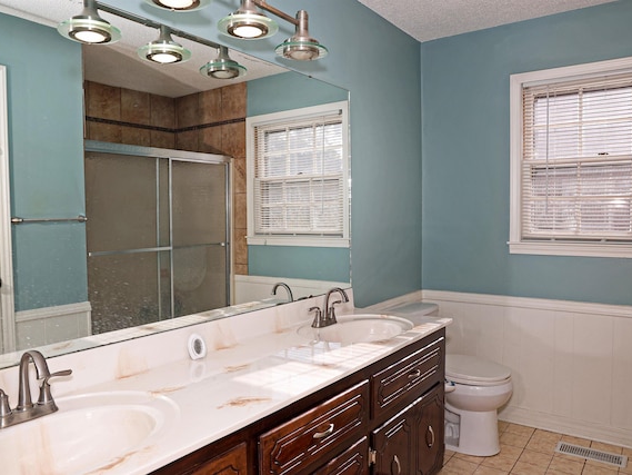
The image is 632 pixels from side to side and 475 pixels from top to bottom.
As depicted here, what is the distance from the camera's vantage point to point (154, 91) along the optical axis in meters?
1.82

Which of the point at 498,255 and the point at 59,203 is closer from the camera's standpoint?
the point at 59,203

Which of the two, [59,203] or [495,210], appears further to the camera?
[495,210]

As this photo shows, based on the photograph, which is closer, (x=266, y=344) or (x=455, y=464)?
(x=266, y=344)

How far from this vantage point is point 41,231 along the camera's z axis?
1471 millimetres

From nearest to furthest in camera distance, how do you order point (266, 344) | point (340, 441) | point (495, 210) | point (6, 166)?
1. point (6, 166)
2. point (340, 441)
3. point (266, 344)
4. point (495, 210)

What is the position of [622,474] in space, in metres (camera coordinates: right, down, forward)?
(1.64, 1.26, 2.73)

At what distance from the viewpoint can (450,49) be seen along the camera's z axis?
3571 millimetres

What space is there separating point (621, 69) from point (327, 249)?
80.4 inches

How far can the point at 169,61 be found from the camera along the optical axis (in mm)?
1879

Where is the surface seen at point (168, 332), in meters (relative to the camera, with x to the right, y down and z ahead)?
(-0.53, 0.34, 1.83)

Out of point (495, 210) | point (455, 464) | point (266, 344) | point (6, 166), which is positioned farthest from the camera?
point (495, 210)

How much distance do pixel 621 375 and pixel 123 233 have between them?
2.95 m

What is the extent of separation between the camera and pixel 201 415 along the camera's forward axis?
52.0 inches

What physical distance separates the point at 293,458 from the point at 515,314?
233 centimetres

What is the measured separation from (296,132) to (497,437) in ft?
6.94

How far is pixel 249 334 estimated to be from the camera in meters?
2.20

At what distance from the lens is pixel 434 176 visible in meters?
3.69

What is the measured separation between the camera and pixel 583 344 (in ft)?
10.4

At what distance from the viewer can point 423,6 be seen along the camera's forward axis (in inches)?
120

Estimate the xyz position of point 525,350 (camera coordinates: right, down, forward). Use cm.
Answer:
(138, 75, 337)

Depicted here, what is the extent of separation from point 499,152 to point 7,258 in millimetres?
2943

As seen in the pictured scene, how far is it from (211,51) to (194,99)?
0.76 feet
